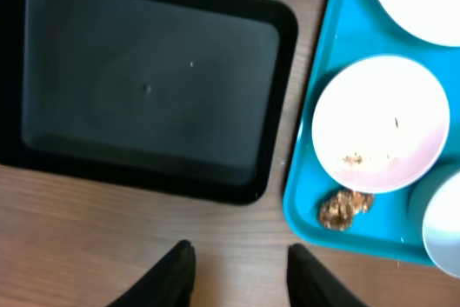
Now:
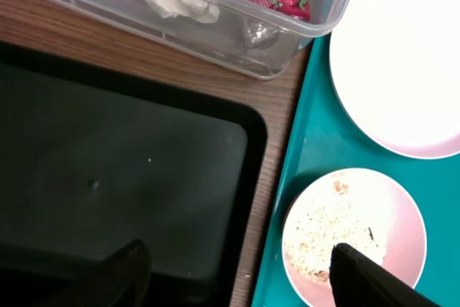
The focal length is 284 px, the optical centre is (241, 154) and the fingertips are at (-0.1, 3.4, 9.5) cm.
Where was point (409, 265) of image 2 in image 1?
[428, 149]
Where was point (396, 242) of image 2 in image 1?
[420, 128]
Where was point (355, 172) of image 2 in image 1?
[382, 60]
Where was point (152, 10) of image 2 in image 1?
out of view
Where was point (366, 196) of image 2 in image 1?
[394, 86]
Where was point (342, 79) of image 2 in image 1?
out of view
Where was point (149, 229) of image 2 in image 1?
[196, 125]
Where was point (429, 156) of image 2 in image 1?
out of view
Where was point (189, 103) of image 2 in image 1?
[223, 6]
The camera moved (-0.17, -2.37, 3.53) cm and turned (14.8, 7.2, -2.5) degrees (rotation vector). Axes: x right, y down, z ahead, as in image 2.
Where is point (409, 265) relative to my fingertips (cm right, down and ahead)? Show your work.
Match in image 1: (428, 149)
Lens distortion: small, but the point shifts too little to triangulate reliably
Depth by eye ≈ 23.3 cm
Right of the camera ≈ 14.0 cm
Down from the camera ≈ 9.3 cm
From the fingertips = (right, down, depth) − fingertips = (14.0, 9.3, 23.3) − (-0.1, 3.4, 9.5) = (14.1, 5.9, 13.8) cm
Is that point where the fingertips would close? no
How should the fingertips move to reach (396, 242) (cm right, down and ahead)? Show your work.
Match in image 1: (420, 128)
Lens distortion: small
With the camera's turn undone = (420, 128) rotated by (-14.8, -7.2, 2.5) degrees = (375, 208)
Parallax in y = 208 − 242 = -34 px
Pixels from centre = 208 − 154 = 54 px
Depth = (focal length × move down − pixels from centre × move ahead) ÷ parallax = (284 × (-2.37) − 54 × 3.53) ÷ (-34) = (-673.08 − 190.62) ÷ (-34) = -863.7 ÷ (-34) = 25.4 cm
Right of the camera ≈ 14.1 cm
Down from the camera ≈ 7.9 cm
From the fingertips = (right, down, depth) − fingertips = (14.1, 7.9, 25.4) − (-0.1, 3.4, 9.5) = (14.2, 4.5, 15.9) cm
Is that point where the fingertips would close? no
